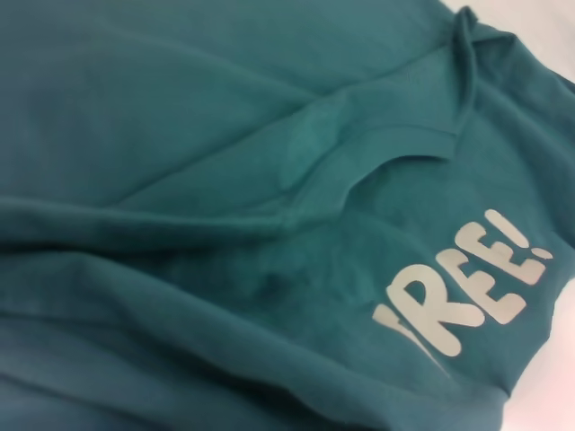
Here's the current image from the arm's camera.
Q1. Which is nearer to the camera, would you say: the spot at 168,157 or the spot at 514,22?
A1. In the comparison between the spot at 168,157 and the spot at 514,22, the closer to the camera is the spot at 168,157.

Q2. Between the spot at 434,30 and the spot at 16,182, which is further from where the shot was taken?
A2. Depth comparison of the spot at 16,182 and the spot at 434,30: the farther is the spot at 434,30.

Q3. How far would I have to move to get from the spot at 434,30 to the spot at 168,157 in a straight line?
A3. The straight-line distance between the spot at 434,30 and the spot at 168,157 is 11.8 inches.

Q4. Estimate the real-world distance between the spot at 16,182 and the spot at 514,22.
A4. The vector from the spot at 16,182 to the spot at 514,22 has a length of 20.5 inches.

